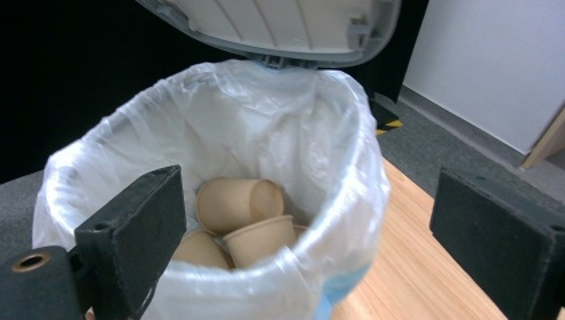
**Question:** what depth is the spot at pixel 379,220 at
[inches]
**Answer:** 7.5

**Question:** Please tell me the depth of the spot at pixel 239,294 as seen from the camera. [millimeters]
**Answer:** 130

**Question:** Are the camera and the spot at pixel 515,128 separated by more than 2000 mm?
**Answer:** No

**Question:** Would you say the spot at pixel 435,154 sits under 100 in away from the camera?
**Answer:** Yes

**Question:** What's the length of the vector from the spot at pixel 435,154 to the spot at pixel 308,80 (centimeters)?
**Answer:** 135.0

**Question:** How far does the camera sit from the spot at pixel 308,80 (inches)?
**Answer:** 10.1

